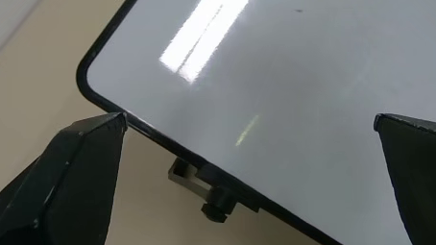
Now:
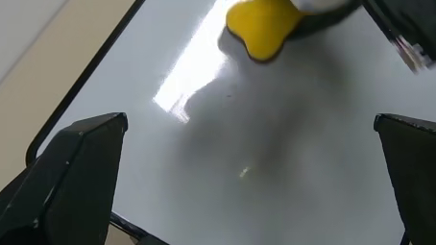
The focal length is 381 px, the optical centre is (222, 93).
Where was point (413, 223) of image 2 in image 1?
on the gripper
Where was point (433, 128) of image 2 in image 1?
on the gripper
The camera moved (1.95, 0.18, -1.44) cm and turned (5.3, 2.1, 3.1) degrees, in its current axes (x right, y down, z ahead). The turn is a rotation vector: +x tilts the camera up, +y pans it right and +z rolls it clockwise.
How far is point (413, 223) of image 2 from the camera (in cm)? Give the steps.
In image 1: it moves with the camera, so can't triangulate
Estimated depth ≈ 8.4 cm
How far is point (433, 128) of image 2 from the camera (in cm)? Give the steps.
In image 1: it moves with the camera, so can't triangulate
Estimated depth ≈ 8.1 cm
